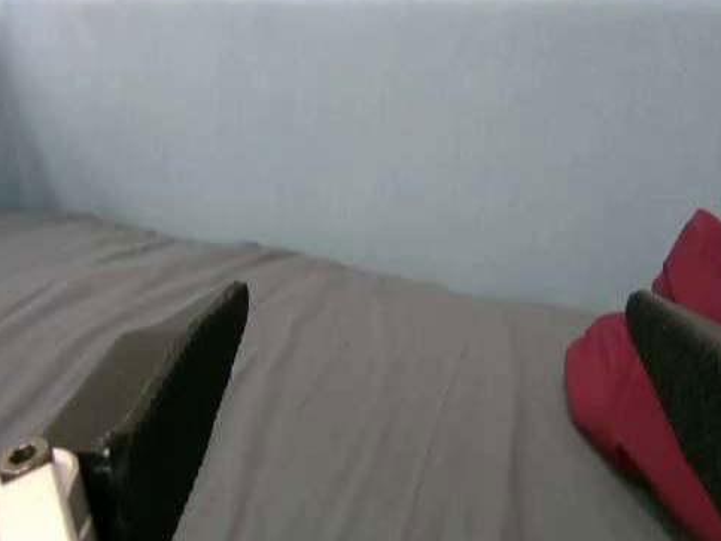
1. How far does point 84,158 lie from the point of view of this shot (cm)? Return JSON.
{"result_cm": 105.5}
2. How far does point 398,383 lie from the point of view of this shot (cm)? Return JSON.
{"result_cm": 50.3}
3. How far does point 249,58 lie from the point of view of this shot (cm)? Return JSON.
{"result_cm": 86.4}
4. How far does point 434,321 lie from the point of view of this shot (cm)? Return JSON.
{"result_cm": 60.6}
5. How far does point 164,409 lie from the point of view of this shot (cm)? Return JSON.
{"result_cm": 9.0}
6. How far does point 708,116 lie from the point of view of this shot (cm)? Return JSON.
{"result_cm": 62.2}
